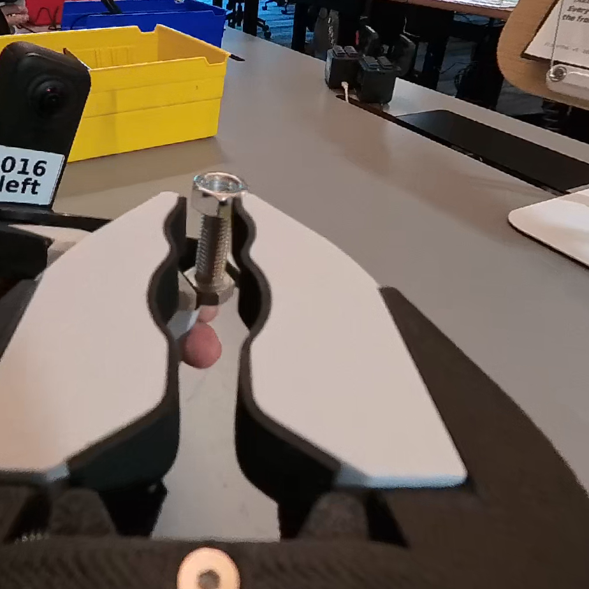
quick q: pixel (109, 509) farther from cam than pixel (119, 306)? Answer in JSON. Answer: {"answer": true}
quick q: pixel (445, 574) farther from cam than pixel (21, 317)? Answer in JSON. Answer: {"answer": false}
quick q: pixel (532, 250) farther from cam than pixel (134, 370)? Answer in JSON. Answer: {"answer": true}
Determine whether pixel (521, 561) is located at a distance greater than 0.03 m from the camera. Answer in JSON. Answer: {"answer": true}
